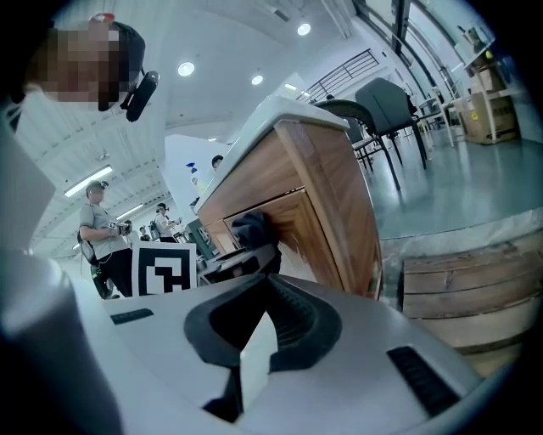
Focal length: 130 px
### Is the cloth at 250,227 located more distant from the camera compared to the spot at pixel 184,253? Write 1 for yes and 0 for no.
1

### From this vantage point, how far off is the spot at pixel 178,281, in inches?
4.0

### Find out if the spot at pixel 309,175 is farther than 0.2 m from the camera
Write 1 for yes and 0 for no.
0

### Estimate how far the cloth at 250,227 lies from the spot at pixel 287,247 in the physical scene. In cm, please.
7.9

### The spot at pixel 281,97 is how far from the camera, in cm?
10.4

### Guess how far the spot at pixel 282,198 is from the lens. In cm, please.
16.0

